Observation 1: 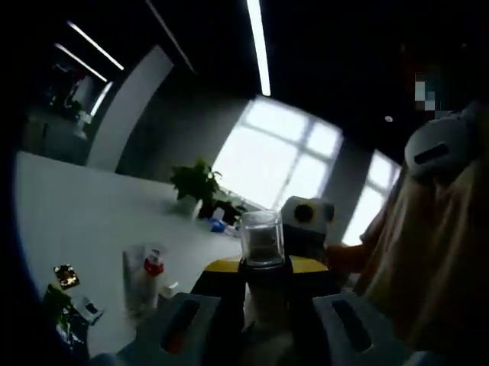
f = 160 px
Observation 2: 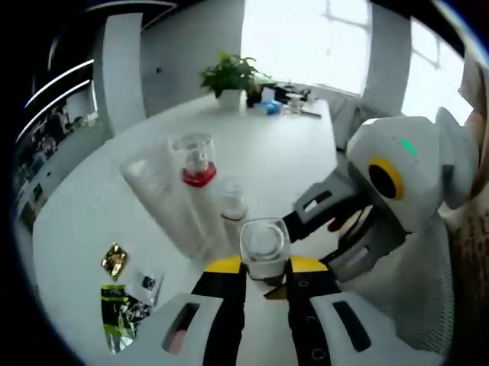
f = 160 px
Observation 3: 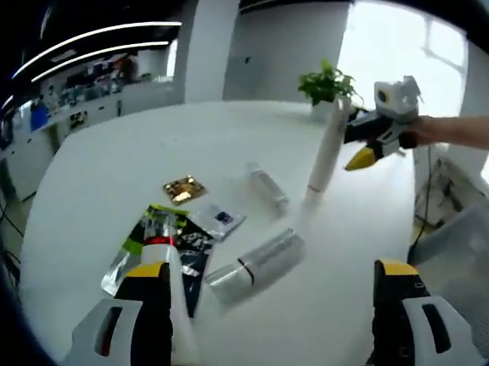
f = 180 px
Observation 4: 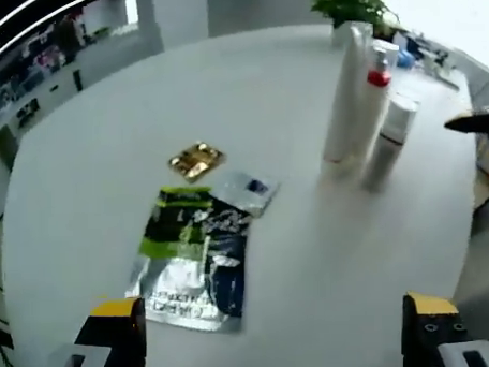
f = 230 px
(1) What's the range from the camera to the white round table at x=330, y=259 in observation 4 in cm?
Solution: 20 cm
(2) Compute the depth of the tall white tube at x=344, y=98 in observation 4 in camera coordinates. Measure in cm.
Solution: 18 cm
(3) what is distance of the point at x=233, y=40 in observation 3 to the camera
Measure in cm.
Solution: 266 cm
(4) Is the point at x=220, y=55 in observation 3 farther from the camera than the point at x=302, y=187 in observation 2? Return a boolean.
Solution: True
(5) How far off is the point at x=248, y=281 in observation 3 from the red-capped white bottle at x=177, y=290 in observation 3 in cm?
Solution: 7 cm
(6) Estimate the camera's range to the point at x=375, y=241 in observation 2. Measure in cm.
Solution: 9 cm
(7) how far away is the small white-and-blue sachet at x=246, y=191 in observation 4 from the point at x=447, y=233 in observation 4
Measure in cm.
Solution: 26 cm
